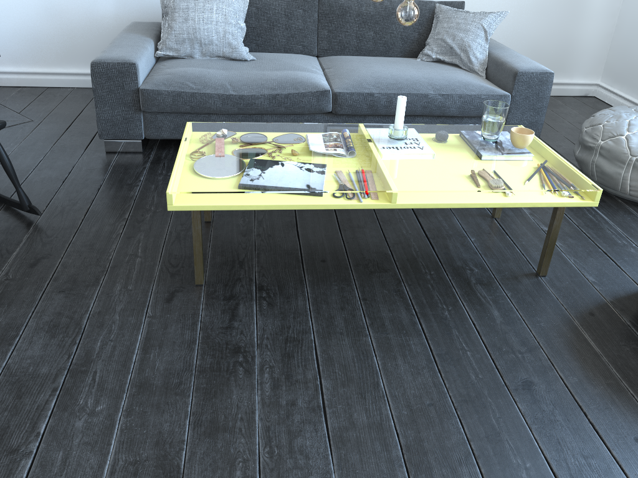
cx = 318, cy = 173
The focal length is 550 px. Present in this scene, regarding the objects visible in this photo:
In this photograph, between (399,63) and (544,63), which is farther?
(544,63)

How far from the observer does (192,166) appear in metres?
11.4

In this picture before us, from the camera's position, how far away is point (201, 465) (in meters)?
1.27

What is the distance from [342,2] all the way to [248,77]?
2.98 ft

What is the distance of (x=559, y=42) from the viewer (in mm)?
4044

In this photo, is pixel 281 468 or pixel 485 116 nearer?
pixel 281 468

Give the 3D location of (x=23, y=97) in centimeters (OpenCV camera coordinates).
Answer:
(-190, -49, 354)

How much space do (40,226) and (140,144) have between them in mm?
773

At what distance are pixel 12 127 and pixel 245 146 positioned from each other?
8775mm

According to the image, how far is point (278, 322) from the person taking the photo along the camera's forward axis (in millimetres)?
1730

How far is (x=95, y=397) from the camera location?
4.70 feet

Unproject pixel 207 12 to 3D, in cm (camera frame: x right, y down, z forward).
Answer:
(-61, -89, 303)

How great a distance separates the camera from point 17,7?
3.53m

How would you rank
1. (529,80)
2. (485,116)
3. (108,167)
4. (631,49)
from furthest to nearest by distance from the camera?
(631,49) → (529,80) → (108,167) → (485,116)

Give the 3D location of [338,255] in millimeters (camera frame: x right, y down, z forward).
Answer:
(75, 312, 2087)

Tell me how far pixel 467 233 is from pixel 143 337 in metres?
1.33

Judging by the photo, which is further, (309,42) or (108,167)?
(309,42)

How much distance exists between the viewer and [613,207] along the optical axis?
8.42 feet

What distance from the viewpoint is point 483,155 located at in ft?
37.4

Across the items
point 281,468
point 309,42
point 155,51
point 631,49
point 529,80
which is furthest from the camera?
point 631,49

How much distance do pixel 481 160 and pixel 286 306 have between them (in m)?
10.2

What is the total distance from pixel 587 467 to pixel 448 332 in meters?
0.52

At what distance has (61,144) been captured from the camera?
289cm
